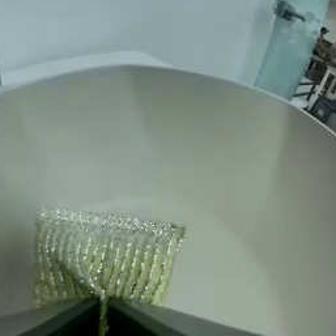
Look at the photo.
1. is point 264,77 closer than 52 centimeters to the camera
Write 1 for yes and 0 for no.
0
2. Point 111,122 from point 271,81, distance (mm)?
It comes to 1294 millimeters.
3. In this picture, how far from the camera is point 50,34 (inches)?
It's roughly 16.8 inches from the lens.
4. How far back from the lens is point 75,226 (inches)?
4.1 inches.
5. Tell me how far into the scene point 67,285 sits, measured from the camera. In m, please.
Close to 0.092 meters.
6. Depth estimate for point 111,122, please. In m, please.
Depth: 0.150 meters.
